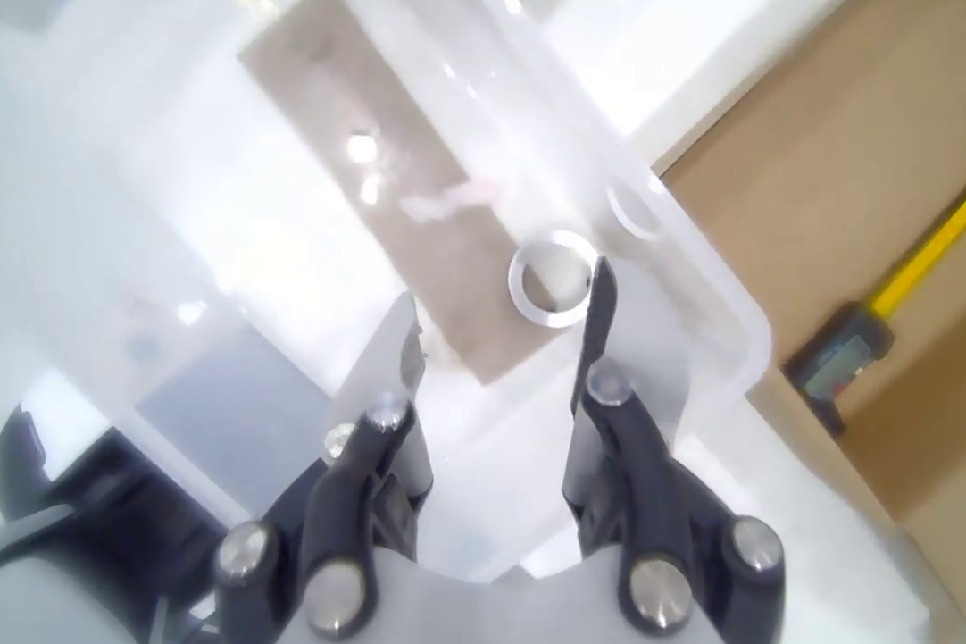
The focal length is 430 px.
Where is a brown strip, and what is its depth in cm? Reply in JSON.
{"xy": [375, 115], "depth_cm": 21.8}
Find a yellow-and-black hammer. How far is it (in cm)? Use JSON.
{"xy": [932, 251], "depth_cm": 22.9}
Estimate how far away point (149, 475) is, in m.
0.66
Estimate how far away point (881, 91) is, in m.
0.22
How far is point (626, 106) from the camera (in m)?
0.22
